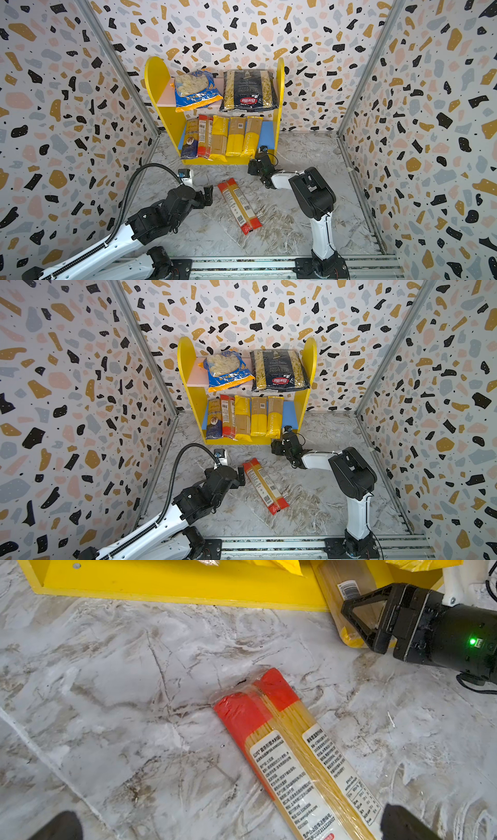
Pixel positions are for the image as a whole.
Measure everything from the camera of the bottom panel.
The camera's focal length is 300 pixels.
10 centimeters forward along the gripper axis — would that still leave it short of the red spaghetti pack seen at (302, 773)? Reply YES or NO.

YES

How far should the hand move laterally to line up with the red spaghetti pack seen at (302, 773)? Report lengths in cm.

6.7 centimeters right

